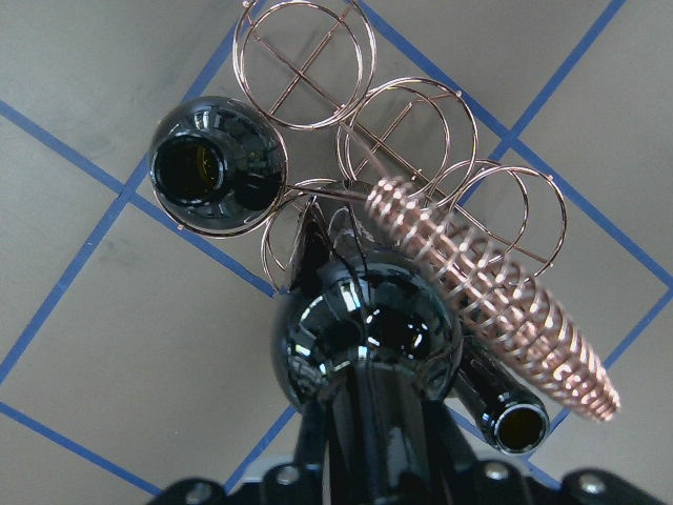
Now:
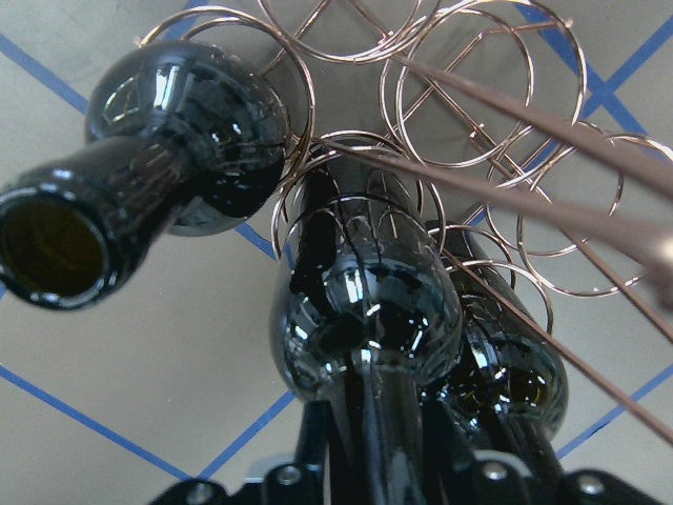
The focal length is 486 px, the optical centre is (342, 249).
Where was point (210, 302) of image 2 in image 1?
[210, 335]
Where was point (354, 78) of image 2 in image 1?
[318, 141]
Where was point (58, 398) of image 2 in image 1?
[73, 439]
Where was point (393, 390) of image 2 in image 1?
moved
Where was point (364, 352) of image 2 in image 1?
moved
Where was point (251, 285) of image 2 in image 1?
[245, 317]
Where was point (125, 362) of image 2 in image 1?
[136, 398]
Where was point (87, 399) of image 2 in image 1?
[100, 438]
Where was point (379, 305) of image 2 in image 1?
moved
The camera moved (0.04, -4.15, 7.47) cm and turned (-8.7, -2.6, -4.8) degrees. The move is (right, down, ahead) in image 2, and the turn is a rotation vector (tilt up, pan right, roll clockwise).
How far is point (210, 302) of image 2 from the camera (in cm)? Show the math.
In image 1: (210, 335)
Lens distortion: small
Corrected for the turn = (210, 335) rotated by (8.7, 2.6, 4.8) degrees = (232, 250)
Shift in y = 250 - 302 = -52 px
Pixels from centre = 250 - 249 = 1 px
Depth = (focal length * move down - pixels from centre * move ahead) / shift = (486 * (-4.15) - 1 * 7.47) / (-52) = (-2016.9 - 7.47) / (-52) = -2024.37 / (-52) = 38.9 cm
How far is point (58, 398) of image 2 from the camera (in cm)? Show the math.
In image 1: (73, 439)
Lens distortion: small
Corrected for the turn = (73, 439) rotated by (8.7, 2.6, 4.8) degrees = (101, 334)
Shift in y = 334 - 398 = -64 px
Pixels from centre = 334 - 249 = 85 px
Depth = (focal length * move down - pixels from centre * move ahead) / shift = (486 * (-4.15) - 85 * 7.47) / (-64) = (-2016.9 - 634.95) / (-64) = -2651.85 / (-64) = 41.4 cm
